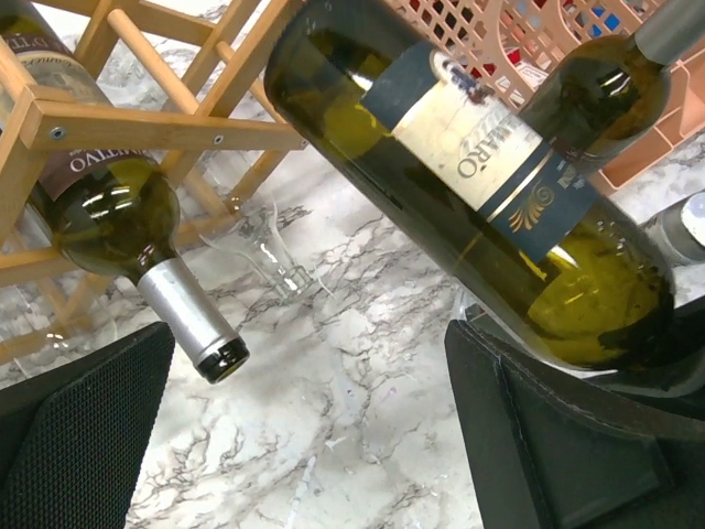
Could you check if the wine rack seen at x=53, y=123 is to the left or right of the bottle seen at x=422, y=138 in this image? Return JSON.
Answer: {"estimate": "left"}
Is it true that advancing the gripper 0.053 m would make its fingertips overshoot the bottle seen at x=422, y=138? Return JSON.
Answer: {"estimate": false}
